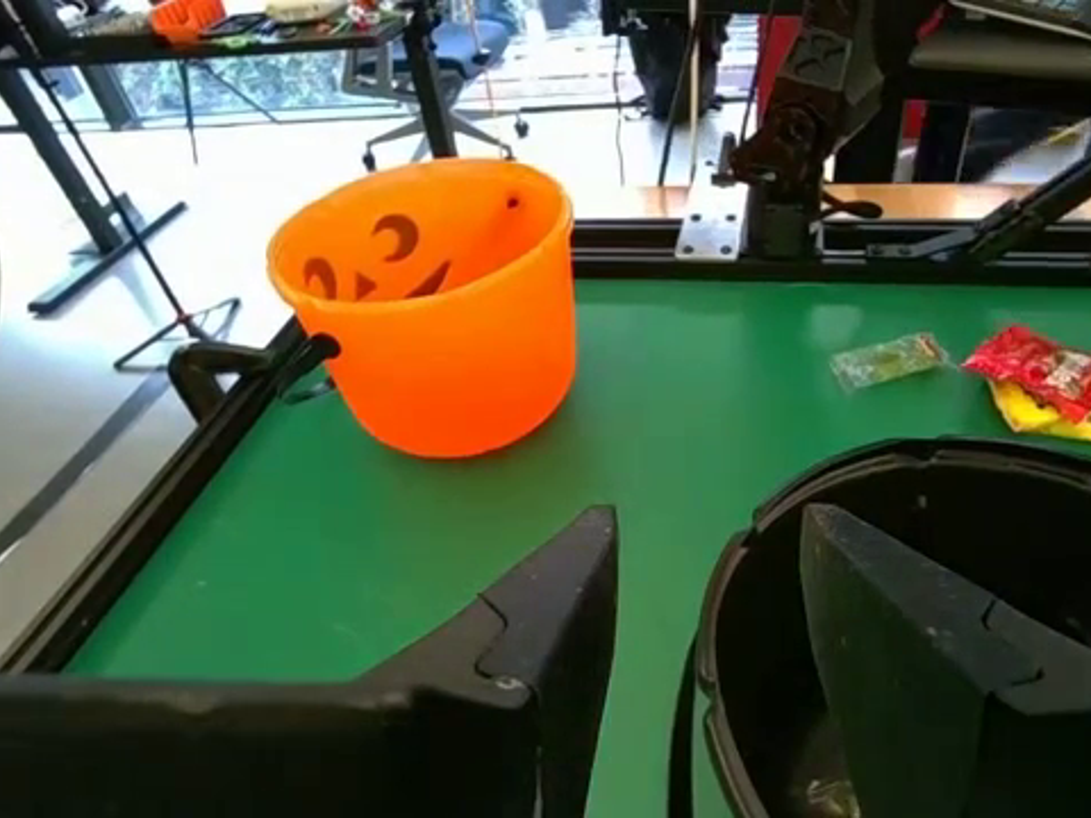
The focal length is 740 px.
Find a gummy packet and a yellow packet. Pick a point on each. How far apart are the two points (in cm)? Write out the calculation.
Gummy packet: pixel (871, 364), depth ~ 48.8 cm
Yellow packet: pixel (1028, 416), depth ~ 42.7 cm
Difference across the image ~ 7.9 cm
Depth difference = 48.8 - 42.7 = 6.1 cm
Straight-line distance = sqrt(difference across the image**2 + depth difference**2) = sqrt(7.9**2 + 6.1**2) = 10.0 cm
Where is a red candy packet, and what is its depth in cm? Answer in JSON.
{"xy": [1058, 373], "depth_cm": 44.1}
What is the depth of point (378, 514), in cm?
43.1
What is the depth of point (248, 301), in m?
2.227
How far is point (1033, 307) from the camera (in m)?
0.525
